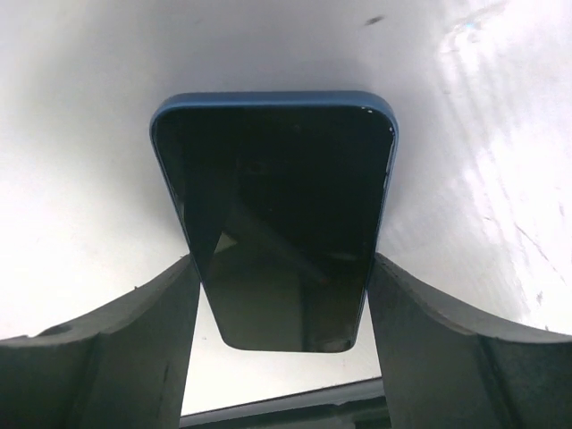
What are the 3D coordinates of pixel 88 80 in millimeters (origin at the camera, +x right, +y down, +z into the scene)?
(-65, -45, 112)

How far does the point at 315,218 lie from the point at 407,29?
0.204ft

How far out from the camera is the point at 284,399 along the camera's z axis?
257 mm

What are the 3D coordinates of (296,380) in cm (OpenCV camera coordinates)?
(0.6, 10.7, 23.1)

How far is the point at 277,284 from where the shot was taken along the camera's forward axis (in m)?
0.148

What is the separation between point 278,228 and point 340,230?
22mm

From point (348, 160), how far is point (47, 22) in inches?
3.84

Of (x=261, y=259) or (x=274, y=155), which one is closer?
(x=274, y=155)

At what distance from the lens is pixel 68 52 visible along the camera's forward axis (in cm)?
10.7

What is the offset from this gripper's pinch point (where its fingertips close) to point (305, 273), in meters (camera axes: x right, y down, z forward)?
(0.009, 0.005, -0.008)

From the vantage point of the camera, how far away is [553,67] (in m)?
0.094

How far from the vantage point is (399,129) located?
111mm

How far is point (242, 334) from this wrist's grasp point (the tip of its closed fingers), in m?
0.055

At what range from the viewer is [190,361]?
0.230 metres

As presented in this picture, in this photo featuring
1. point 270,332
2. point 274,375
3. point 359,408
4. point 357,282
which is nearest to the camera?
point 357,282

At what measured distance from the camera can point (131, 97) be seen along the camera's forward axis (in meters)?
0.114

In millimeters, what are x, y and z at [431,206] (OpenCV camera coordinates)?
(54, -5, 129)

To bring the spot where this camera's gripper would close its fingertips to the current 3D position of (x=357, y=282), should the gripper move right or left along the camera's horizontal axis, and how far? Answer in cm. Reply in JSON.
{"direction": "right", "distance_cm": 3.0}

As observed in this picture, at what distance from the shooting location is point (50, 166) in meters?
0.137

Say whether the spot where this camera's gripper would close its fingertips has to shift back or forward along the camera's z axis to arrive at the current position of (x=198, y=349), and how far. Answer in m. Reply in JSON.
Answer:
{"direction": "forward", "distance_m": 0.069}

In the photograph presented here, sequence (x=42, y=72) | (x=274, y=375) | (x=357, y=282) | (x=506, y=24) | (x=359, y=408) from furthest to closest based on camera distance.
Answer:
(x=359, y=408) > (x=274, y=375) > (x=357, y=282) > (x=42, y=72) > (x=506, y=24)

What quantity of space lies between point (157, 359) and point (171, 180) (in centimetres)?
5.4

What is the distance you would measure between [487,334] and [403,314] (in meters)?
0.037

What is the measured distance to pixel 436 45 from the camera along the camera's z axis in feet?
0.310

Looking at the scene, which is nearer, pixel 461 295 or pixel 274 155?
pixel 274 155

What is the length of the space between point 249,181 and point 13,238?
0.446 feet

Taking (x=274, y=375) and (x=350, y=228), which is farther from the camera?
(x=274, y=375)
